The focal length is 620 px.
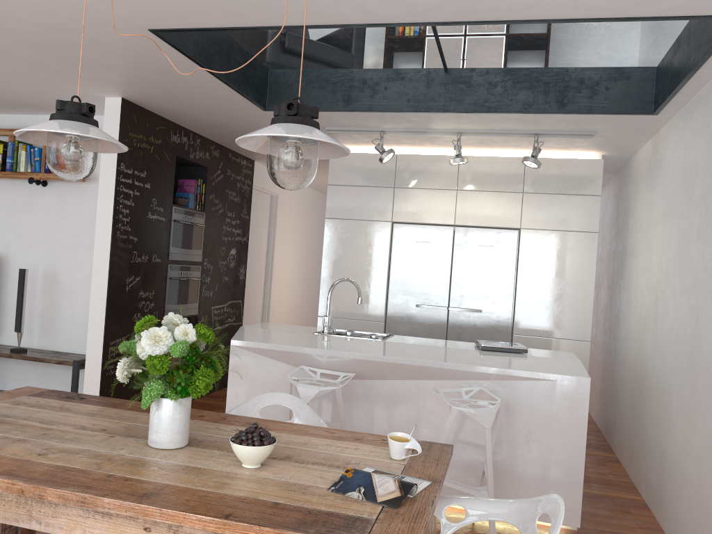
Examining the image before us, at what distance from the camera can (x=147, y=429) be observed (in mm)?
2230

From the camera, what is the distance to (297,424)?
2456 millimetres

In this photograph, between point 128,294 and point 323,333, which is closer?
point 323,333

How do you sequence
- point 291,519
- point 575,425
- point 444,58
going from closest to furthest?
point 291,519, point 575,425, point 444,58

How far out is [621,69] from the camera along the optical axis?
400 centimetres

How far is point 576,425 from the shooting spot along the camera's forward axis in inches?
133

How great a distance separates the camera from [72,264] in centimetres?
524

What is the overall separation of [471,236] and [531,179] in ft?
2.29

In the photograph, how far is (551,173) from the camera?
207 inches

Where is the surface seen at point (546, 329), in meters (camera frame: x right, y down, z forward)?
(1.62, 0.53, 5.25)

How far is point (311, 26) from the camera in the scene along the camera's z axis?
9.60 ft

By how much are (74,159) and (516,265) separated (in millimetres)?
4019

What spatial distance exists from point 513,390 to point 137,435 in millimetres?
2115

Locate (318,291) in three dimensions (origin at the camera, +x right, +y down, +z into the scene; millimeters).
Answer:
(-593, 386, 9646)

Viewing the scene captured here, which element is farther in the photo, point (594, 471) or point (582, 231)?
point (582, 231)

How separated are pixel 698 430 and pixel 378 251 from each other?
310cm

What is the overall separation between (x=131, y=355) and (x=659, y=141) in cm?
388

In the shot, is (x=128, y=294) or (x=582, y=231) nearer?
(x=128, y=294)

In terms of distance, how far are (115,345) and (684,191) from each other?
4.03m

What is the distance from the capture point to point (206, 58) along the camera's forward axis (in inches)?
144

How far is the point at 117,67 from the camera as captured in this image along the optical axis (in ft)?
12.5

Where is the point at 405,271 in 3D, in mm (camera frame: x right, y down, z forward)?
(442, 41, 5556)

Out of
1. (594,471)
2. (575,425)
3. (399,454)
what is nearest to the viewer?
(399,454)
